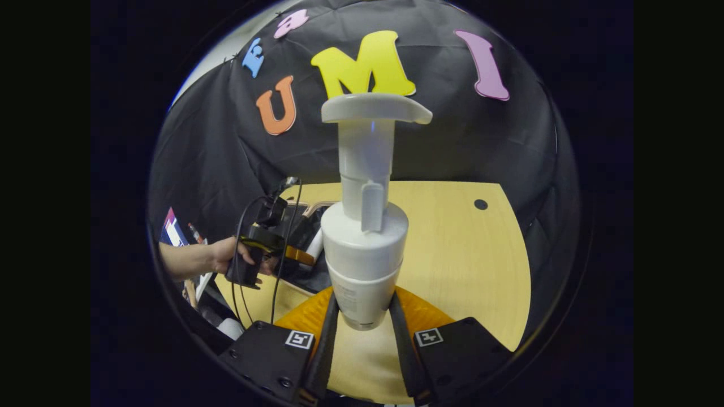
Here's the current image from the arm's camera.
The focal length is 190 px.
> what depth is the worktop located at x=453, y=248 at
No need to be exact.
46 centimeters
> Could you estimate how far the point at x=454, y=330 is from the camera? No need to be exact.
7 centimeters
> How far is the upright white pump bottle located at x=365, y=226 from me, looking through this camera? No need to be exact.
8 centimeters
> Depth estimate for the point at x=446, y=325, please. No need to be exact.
8 centimeters
